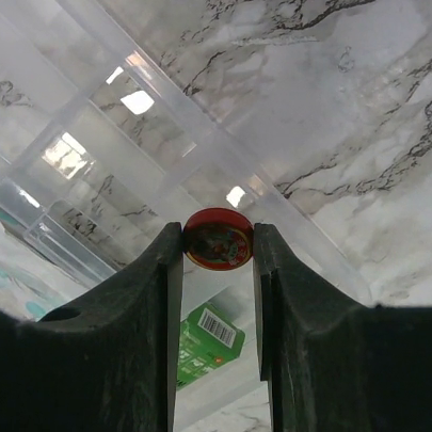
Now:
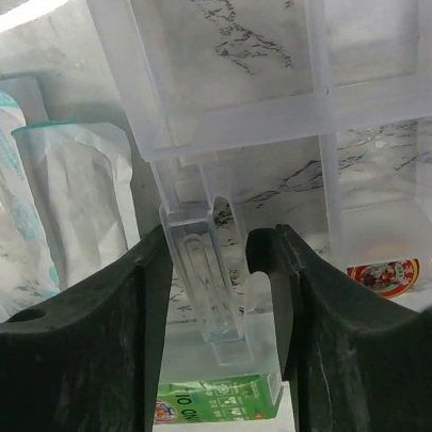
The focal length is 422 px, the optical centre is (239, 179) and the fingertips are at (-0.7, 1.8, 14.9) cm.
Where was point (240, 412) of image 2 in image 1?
[200, 362]
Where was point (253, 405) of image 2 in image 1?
[204, 352]
